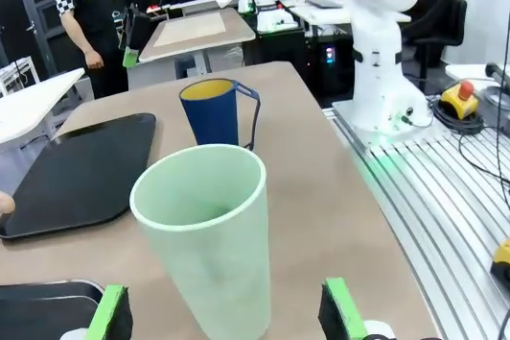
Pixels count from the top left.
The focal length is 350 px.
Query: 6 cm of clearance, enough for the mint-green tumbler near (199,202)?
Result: no
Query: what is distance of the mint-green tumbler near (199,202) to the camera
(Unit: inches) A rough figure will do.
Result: roughly 10 in
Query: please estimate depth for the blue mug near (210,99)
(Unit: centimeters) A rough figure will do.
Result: roughly 44 cm
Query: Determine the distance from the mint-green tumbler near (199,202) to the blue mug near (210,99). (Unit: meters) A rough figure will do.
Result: roughly 0.21 m
